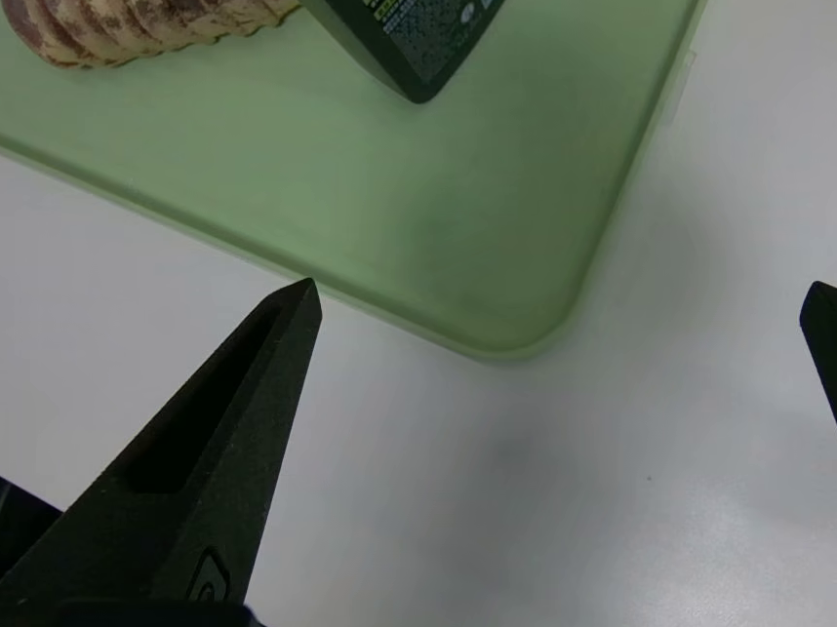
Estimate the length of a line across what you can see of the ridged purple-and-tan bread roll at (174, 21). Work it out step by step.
Actual span ~ 11.3 cm
Edges: (9, 21), (282, 21)
Span in the image = 282 - 9 = 273 px
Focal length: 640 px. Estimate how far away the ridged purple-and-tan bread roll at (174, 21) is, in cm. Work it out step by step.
Depth = focal length * actual span / span in the image = 640 * 11.3 / 273 = 26.5 cm
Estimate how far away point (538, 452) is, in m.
0.248
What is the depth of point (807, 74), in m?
0.235
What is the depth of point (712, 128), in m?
0.241
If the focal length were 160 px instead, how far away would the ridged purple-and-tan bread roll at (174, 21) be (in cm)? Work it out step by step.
Depth = focal length * actual span / span in the image = 160 * 11.3 / 273 = 6.6 cm
